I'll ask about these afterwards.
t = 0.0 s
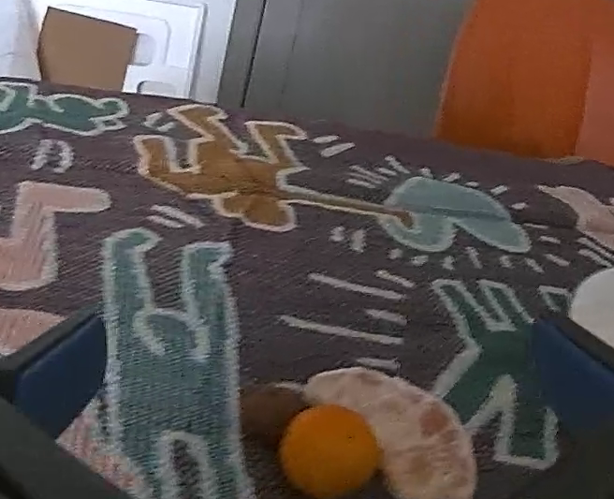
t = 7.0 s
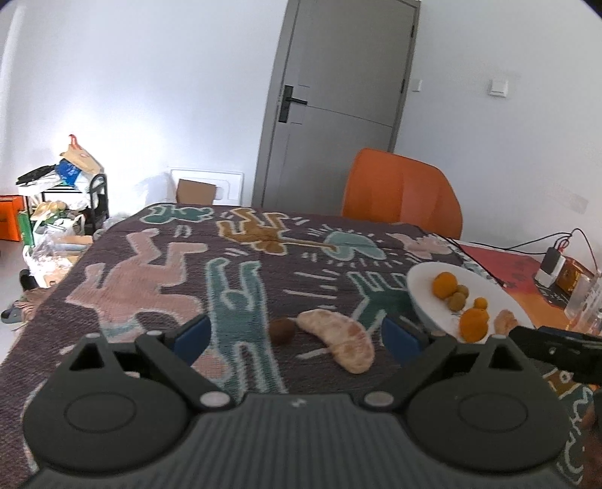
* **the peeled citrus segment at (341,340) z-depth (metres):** 0.254
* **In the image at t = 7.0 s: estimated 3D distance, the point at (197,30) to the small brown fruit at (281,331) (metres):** 1.780
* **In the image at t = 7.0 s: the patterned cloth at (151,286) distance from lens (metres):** 0.283
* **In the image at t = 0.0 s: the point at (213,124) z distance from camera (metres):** 0.541
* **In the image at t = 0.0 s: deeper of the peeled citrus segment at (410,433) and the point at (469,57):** point at (469,57)
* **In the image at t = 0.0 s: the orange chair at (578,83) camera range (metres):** 0.889
